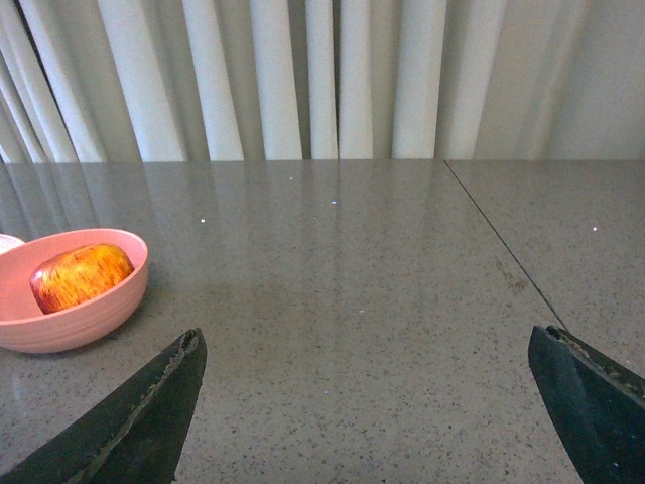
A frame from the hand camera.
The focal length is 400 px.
The distance from the apple located at (81, 277) to pixel (532, 462) is 33.7 centimetres.
The apple located at (81, 277) appears at a camera distance of 31.0 centimetres.
The range from the camera to pixel (525, 323) is 34.0 centimetres.
Along the camera's viewing axis, pixel (532, 462) is 23.4 centimetres out.
Given pixel (178, 375) and pixel (157, 311), the farther one from the lens is pixel (157, 311).
Measured from the camera, the farther of pixel (423, 36) and pixel (453, 286) is pixel (423, 36).
From the viewpoint of this photo, pixel (521, 115) is 71.0 centimetres away.
